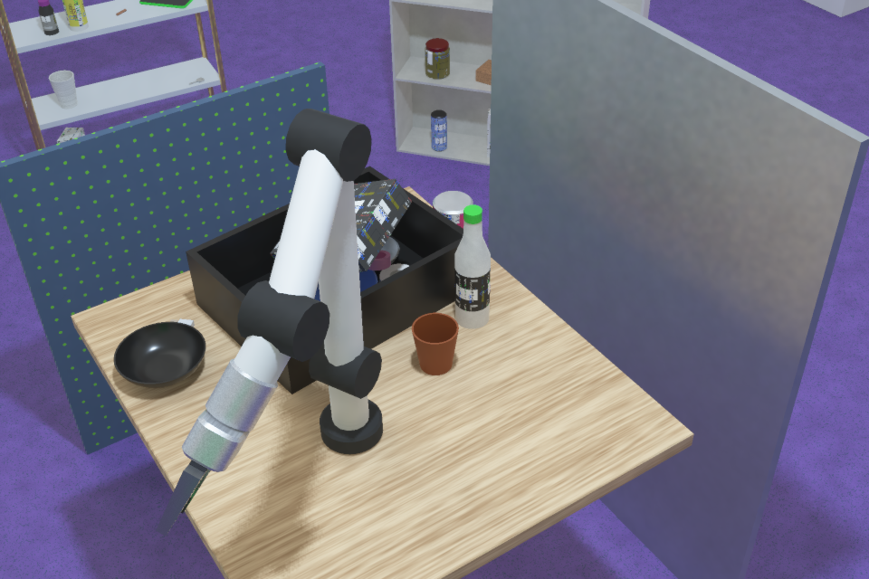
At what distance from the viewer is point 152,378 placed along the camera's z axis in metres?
1.747

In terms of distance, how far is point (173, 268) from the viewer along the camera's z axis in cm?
240.1

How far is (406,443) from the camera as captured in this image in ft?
5.356

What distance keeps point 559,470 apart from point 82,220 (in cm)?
118.4

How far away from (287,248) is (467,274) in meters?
0.556

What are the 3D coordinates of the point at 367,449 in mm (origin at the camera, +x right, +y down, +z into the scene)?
(-103, 244, 1616)

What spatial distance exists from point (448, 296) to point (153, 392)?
0.528 metres

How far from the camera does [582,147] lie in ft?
6.479

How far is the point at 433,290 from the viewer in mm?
1832

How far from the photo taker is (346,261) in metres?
1.410

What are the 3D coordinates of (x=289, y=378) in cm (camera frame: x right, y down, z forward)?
(-23.3, 14.3, 169.6)

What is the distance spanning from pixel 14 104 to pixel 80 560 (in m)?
2.138

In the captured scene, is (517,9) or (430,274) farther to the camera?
(517,9)

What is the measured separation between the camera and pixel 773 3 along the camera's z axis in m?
4.400

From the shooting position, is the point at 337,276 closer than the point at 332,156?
No

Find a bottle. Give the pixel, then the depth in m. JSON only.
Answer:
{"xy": [472, 272], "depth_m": 1.752}

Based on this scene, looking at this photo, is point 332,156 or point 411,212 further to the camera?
point 411,212

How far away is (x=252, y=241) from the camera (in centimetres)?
189.0
